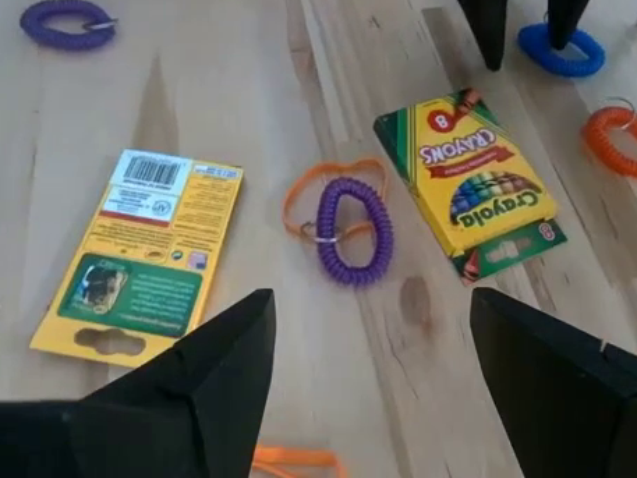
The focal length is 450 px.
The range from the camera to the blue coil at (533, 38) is 32 cm.
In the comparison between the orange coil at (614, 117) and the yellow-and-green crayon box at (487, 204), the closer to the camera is the yellow-and-green crayon box.
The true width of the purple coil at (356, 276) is 4 cm.
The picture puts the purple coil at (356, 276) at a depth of 23 cm.
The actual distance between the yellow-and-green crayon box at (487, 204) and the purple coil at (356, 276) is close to 9 cm.
